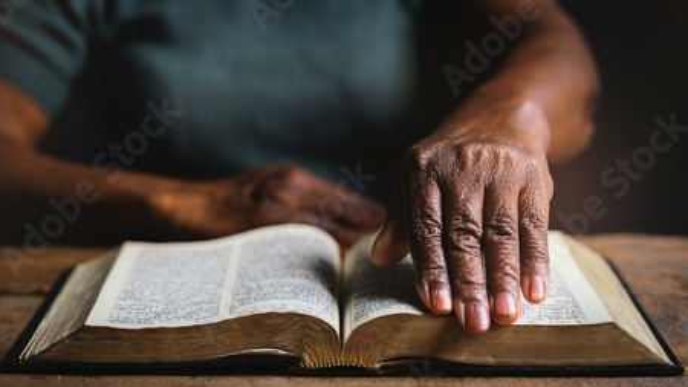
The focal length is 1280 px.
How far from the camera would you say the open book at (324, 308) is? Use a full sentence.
The z-distance from the camera to the open book at (324, 308) is 26.9 in.
